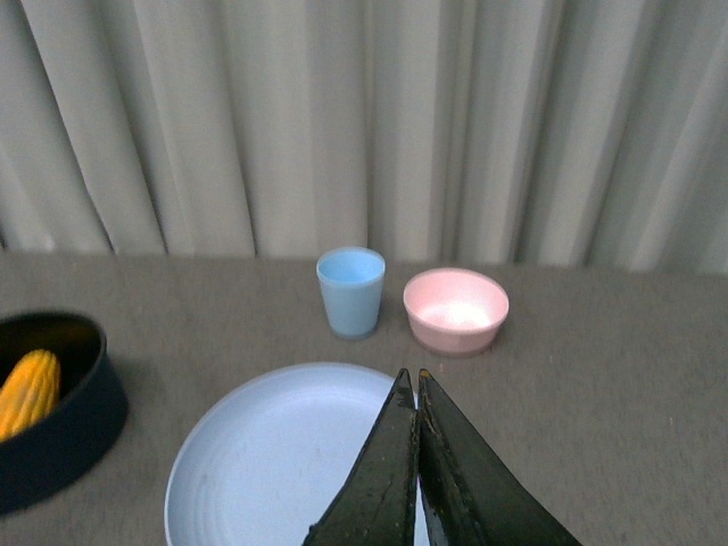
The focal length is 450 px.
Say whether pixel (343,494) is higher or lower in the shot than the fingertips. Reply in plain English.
Pixel (343,494) is lower in the shot.
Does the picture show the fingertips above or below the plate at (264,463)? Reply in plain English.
The fingertips appear above the plate at (264,463) in the picture.
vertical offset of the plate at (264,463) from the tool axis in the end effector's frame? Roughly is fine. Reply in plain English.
The TCP, moving up or down in the gripper's own frame to center on the plate at (264,463), needs to go 26 cm down.
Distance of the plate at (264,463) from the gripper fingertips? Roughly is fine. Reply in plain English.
The separation between the fingertips and the plate at (264,463) measures 32 cm.
